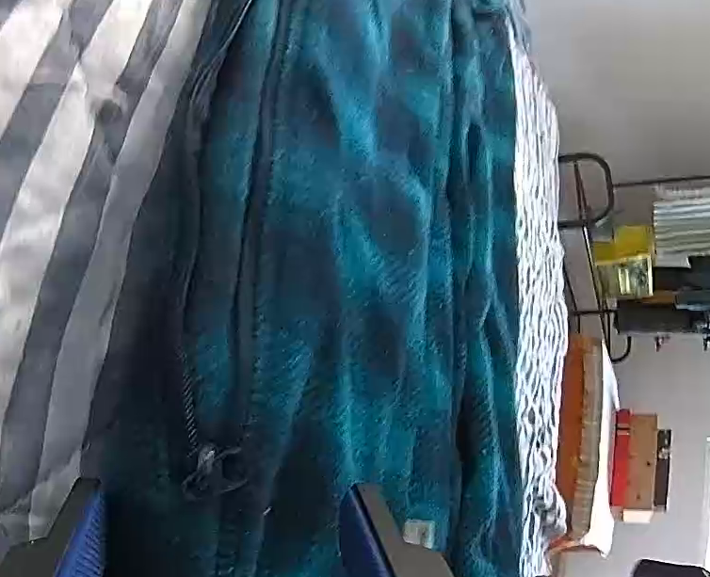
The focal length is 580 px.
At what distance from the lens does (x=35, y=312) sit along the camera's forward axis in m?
0.110

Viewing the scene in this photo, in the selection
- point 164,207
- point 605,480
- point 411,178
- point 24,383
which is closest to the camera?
point 24,383

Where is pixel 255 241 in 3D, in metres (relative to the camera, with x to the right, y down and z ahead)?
(-0.024, -0.011, 0.139)

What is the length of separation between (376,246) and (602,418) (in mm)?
1966

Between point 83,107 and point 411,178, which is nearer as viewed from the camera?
point 83,107

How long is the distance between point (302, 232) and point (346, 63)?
0.076 metres

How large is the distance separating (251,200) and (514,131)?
29.5 centimetres

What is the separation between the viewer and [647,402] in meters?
3.327

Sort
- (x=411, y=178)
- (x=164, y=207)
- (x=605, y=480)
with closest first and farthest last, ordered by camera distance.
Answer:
(x=164, y=207), (x=411, y=178), (x=605, y=480)

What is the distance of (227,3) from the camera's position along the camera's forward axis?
157 mm

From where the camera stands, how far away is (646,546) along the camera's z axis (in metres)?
3.048

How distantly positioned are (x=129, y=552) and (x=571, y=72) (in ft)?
7.377

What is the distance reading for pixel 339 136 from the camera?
0.178m

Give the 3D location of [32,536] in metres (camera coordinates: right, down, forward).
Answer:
(-0.067, 0.053, 0.101)

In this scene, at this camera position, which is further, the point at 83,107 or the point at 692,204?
the point at 692,204

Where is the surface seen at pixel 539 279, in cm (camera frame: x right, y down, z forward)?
(19.2, -1.3, 58.5)

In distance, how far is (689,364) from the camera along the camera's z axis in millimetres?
3267

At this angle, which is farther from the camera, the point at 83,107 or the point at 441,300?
the point at 441,300

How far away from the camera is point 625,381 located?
341.7cm

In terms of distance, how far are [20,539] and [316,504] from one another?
7.5cm

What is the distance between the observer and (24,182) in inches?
4.37

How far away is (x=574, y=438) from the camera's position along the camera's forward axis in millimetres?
1896

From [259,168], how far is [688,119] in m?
2.436
